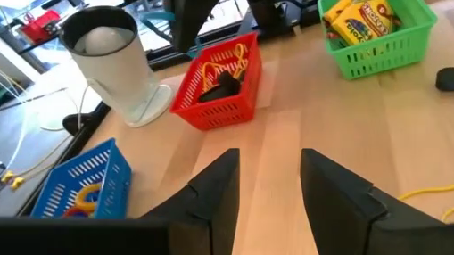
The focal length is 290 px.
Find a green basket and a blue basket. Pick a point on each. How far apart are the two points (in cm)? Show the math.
Green basket: pixel (395, 50), depth ~ 32.6 cm
Blue basket: pixel (113, 168), depth ~ 37.9 cm
Difference in the image plane ~ 37.2 cm
Depth difference = 37.9 - 32.6 = 5.3 cm
Total distance = sqrt(difference in the image plane**2 + depth difference**2) = sqrt(37.2**2 + 5.3**2) = 37.6 cm
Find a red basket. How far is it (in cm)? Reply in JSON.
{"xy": [227, 111], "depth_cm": 38.2}
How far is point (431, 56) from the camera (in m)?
0.339
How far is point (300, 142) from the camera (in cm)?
33.3
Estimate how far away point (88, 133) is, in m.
0.566
